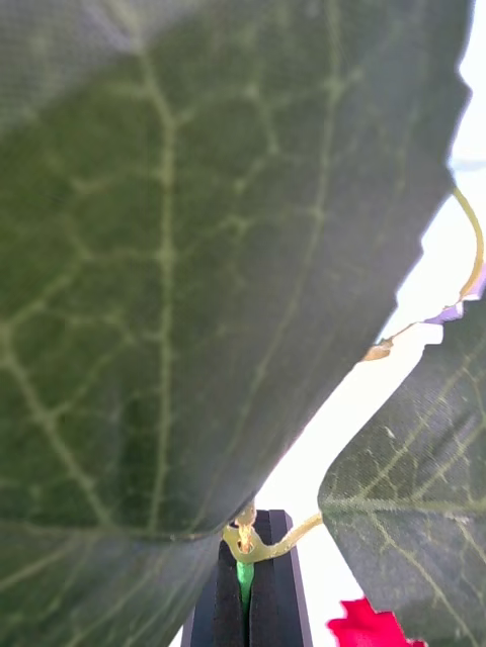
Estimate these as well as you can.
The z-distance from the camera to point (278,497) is 46.7 centimeters.
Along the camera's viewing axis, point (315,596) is 37.6 centimeters out.
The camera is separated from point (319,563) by 39.3 centimeters.
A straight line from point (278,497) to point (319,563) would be 8.8 centimeters long.
